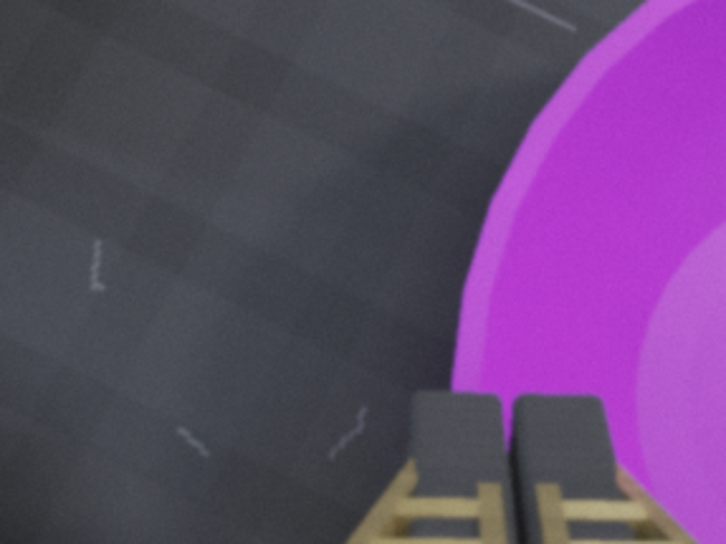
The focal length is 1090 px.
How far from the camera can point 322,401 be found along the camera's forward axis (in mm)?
164

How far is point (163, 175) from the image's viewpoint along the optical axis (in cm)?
16.8

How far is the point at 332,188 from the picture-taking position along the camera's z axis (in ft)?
0.549

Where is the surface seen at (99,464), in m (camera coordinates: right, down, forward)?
(-0.038, 0.028, 0.163)

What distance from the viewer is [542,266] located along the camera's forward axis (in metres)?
0.141

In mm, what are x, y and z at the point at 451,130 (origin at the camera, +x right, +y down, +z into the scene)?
(14, -22, 168)

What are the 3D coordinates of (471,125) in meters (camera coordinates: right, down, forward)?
(0.017, -0.023, 0.168)

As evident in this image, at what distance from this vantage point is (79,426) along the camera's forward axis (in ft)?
0.538

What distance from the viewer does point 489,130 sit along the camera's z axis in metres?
0.168

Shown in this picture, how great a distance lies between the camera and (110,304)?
0.544 feet

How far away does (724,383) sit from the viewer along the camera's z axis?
0.159 meters

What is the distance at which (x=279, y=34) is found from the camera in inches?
6.71
